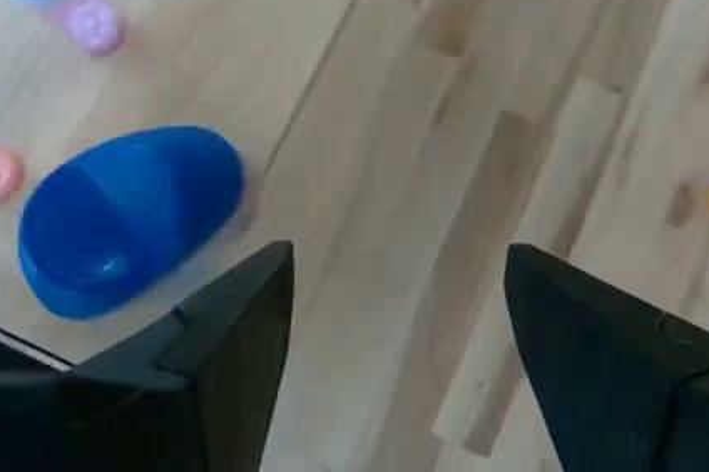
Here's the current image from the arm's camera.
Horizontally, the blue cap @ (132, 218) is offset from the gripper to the left.
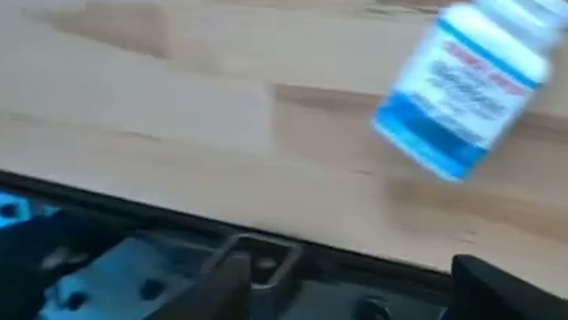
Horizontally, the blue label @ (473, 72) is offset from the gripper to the right.
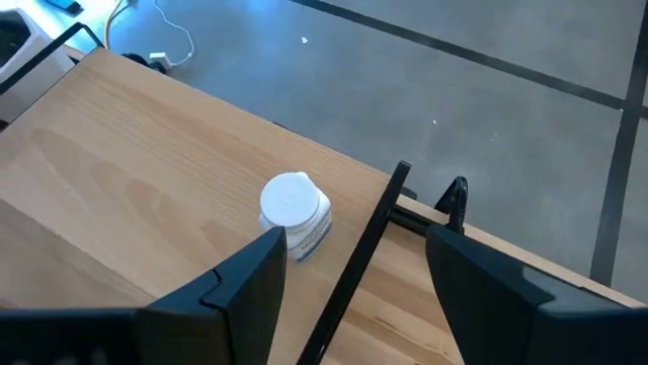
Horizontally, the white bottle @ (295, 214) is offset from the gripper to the left.
